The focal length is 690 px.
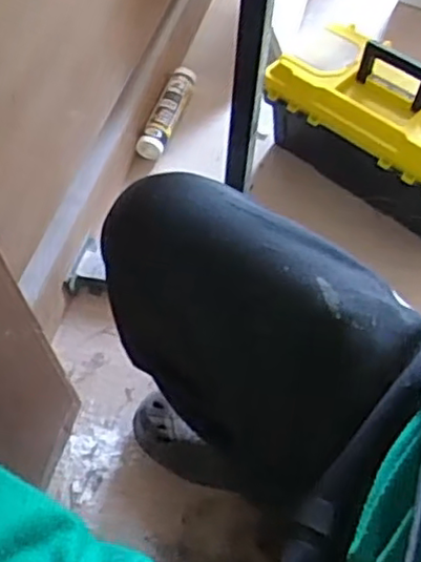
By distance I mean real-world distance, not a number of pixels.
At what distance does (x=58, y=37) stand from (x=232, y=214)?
51.3 centimetres

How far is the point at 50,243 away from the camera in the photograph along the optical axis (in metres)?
1.07

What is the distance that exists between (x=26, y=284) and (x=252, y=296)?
0.58m

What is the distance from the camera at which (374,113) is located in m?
1.02

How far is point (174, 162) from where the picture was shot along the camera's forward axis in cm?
123.8

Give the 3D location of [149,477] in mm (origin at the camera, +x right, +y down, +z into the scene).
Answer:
(-80, 259, 941)

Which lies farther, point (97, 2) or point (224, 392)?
point (97, 2)

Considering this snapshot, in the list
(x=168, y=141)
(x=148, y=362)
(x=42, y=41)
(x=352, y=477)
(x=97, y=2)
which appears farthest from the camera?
(x=168, y=141)

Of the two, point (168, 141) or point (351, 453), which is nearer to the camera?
point (351, 453)

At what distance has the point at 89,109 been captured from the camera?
3.474 ft

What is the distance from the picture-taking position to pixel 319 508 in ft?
1.67

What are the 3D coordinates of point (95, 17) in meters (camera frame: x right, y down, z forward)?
(-0.170, -0.387, 0.988)

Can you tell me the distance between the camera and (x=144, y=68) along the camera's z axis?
1.22 m

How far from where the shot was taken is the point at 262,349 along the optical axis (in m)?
0.57

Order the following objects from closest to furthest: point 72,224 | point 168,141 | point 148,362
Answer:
point 148,362, point 72,224, point 168,141

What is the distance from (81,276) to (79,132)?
8.83 inches

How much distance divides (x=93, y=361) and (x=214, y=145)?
46.8 cm

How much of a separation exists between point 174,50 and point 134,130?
189 mm

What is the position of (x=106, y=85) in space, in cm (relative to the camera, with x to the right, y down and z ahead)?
(-16.8, -31.6, 109.4)

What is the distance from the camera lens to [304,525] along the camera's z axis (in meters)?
0.50

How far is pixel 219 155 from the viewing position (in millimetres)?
1253

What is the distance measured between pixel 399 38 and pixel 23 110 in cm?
88.9

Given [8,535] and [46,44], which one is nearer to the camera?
[8,535]
